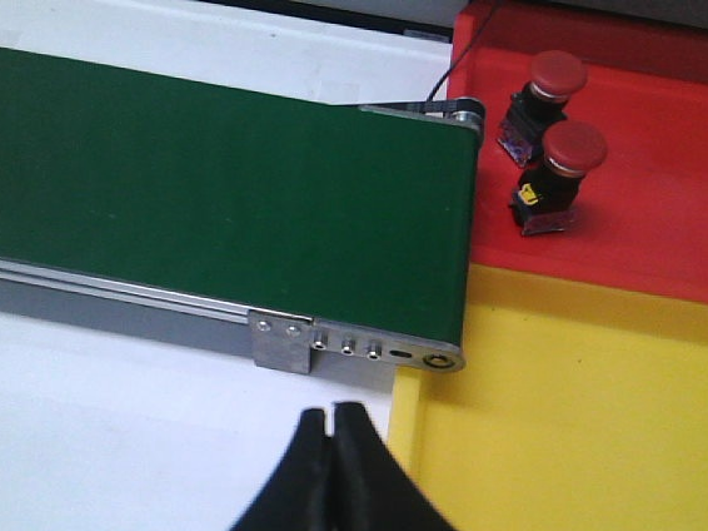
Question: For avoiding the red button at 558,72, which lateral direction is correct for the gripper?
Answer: Left

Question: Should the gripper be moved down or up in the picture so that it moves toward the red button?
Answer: Up

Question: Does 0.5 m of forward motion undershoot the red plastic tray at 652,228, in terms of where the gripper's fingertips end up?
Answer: No

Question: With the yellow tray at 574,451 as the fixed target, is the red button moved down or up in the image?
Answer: Down

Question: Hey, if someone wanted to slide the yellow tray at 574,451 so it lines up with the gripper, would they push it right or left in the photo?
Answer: Left

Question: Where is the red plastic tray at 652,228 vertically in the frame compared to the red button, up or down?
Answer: Down

